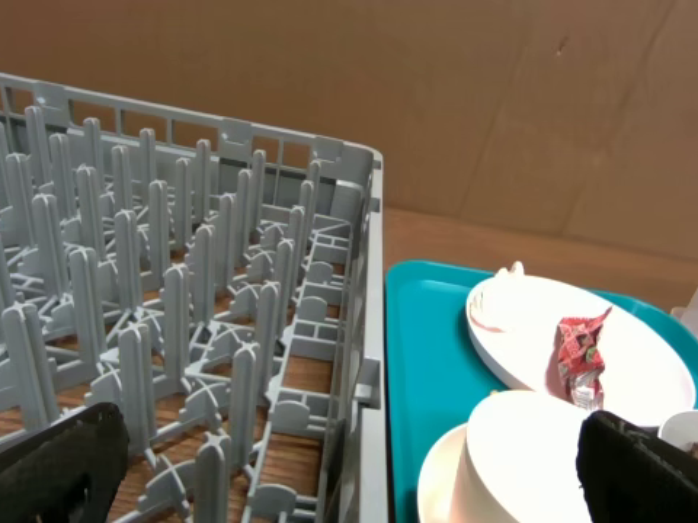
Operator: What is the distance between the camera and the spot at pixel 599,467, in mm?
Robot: 88 mm
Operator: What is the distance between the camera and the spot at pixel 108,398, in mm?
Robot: 264 mm
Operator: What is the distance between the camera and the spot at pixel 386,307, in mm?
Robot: 408 mm
